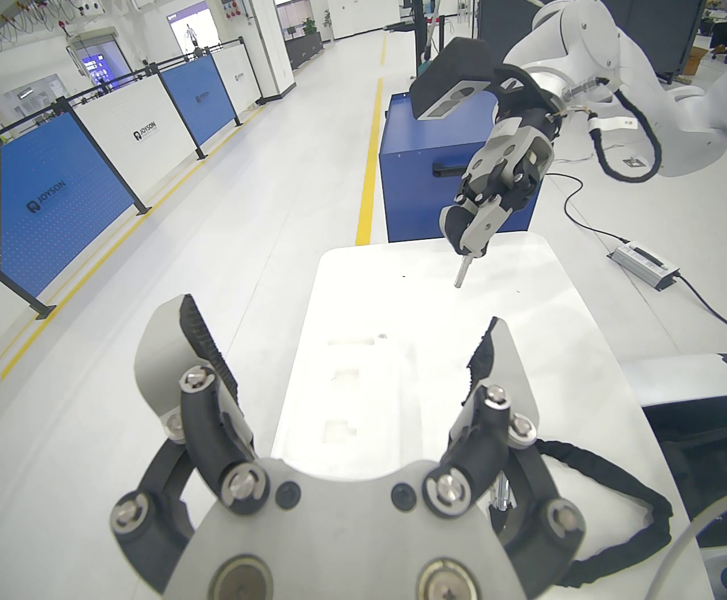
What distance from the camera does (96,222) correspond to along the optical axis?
8.009 feet

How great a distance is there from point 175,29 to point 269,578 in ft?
24.74

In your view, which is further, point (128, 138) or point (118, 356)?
point (128, 138)

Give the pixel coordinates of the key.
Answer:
(460, 273)

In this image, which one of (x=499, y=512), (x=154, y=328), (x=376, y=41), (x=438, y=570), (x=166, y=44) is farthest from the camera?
(x=376, y=41)

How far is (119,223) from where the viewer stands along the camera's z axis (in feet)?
9.32

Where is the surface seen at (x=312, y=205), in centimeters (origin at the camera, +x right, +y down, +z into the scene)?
(-29.0, -81.7, 223.1)

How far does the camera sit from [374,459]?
39.5 centimetres

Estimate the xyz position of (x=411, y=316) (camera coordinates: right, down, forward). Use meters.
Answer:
(0.140, 0.027, 0.600)

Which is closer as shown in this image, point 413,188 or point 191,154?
point 413,188

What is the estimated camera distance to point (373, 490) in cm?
5.8

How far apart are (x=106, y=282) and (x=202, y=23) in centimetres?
549.1

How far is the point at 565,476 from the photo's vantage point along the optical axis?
0.36 m

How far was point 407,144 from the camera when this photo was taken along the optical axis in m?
0.70

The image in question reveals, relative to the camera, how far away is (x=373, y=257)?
2.480ft

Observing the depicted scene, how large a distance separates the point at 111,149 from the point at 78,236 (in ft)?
3.19

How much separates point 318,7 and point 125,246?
723.2cm

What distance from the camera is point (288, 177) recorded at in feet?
8.90
